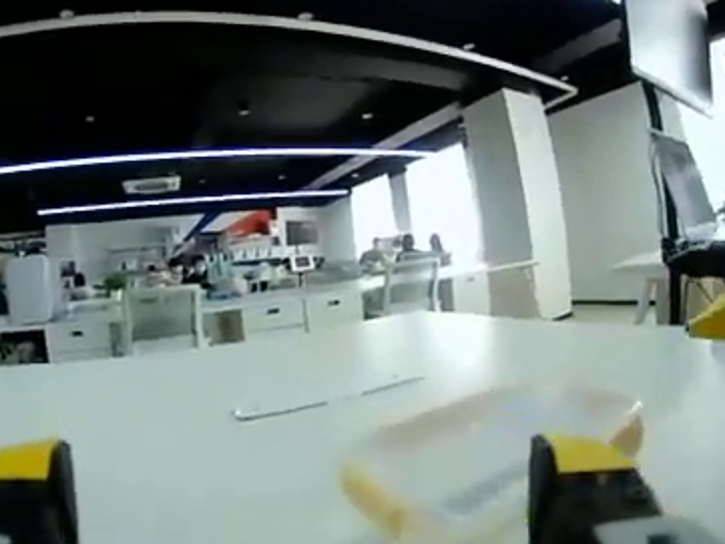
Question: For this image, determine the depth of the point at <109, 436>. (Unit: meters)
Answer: roughly 0.453 m

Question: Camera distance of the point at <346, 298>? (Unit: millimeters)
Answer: roughly 2869 mm

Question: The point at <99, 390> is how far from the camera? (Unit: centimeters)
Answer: roughly 66.3 cm

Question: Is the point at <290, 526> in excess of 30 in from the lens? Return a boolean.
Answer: false

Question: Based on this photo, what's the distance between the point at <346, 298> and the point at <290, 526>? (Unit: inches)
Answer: roughly 101.7 in

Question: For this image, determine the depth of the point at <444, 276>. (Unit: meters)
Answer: roughly 3.383 m

